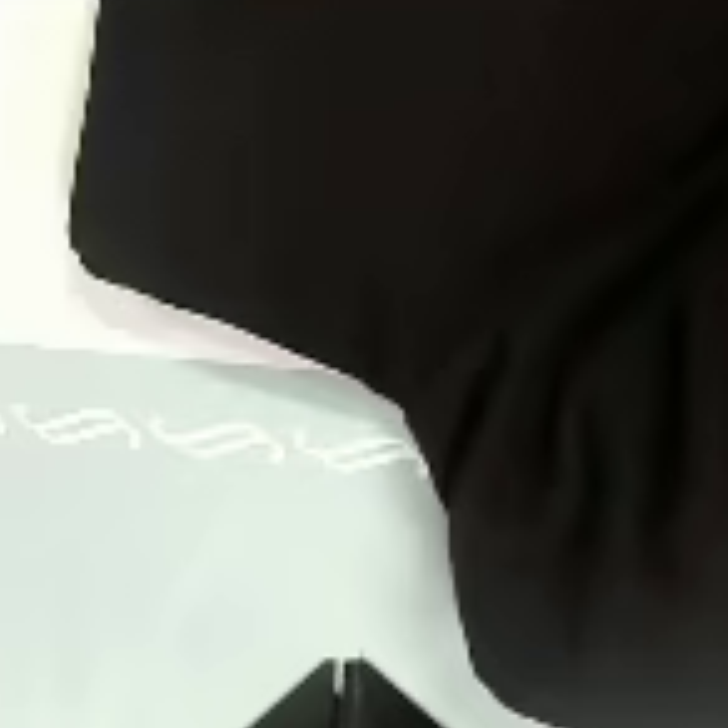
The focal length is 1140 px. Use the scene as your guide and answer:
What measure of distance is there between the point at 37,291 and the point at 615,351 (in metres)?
0.14

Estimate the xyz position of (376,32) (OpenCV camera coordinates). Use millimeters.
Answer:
(3, -73, 262)

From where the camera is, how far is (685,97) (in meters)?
0.26

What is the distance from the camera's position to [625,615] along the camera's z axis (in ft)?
0.89

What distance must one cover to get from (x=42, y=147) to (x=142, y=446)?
77 millimetres

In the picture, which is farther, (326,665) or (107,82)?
(107,82)

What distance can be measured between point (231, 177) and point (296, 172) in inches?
0.61

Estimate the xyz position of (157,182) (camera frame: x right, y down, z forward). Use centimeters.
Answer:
(-4.9, -4.3, 27.5)

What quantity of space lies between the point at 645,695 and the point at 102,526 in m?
0.15

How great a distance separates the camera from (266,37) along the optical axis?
0.869 ft

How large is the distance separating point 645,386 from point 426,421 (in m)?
0.05

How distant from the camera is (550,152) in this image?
263mm

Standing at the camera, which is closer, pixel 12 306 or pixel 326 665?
pixel 326 665

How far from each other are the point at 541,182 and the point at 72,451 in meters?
0.14

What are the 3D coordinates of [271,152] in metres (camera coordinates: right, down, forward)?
(-0.021, -0.049, 0.270)

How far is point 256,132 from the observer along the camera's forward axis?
0.884ft

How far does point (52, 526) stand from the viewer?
299 millimetres

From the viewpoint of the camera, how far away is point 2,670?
12.20 inches

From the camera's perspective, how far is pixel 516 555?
277 millimetres

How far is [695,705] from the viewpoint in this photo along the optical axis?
0.913ft
